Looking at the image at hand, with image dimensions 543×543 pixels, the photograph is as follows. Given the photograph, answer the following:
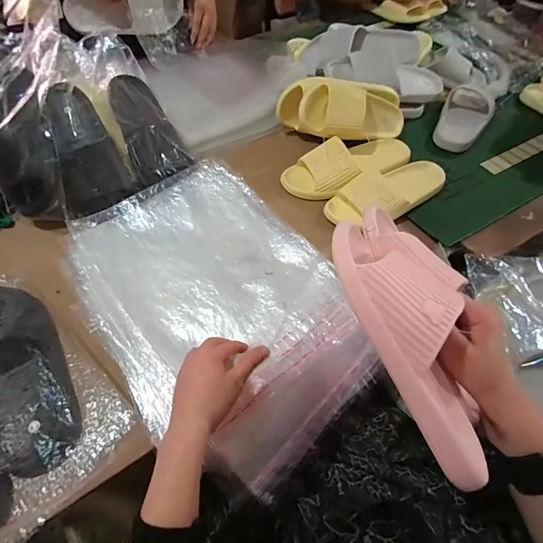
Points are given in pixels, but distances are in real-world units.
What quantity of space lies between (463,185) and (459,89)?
1.109 feet

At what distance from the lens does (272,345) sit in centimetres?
49.2

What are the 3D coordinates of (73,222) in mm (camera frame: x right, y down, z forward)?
(-346, -86, 598)

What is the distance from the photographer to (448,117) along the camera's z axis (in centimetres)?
81.9

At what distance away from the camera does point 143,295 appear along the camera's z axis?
531mm

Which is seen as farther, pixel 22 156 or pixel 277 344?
pixel 22 156

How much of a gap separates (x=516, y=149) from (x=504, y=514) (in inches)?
28.97

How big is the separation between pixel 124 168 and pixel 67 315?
28.3 centimetres

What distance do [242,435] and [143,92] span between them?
671mm

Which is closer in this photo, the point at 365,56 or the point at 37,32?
the point at 37,32

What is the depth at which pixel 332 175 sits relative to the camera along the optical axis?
66.6 cm

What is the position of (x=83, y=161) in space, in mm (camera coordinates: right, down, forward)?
(-330, -193, 601)

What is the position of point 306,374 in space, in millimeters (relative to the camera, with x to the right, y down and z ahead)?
(48, 143, 473)

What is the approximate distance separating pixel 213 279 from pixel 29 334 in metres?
0.261

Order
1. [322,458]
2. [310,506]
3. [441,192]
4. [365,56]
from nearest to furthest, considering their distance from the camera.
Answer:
[310,506]
[322,458]
[441,192]
[365,56]

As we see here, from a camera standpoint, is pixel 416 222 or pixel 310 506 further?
pixel 416 222

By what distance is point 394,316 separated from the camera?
0.280 m

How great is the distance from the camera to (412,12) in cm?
118.5

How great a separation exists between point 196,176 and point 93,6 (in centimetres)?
66.8

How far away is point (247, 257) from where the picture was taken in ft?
1.922

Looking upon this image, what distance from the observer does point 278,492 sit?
0.518 meters

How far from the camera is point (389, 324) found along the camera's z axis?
0.281 m

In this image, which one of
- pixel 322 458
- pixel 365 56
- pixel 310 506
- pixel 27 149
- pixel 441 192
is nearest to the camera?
pixel 310 506
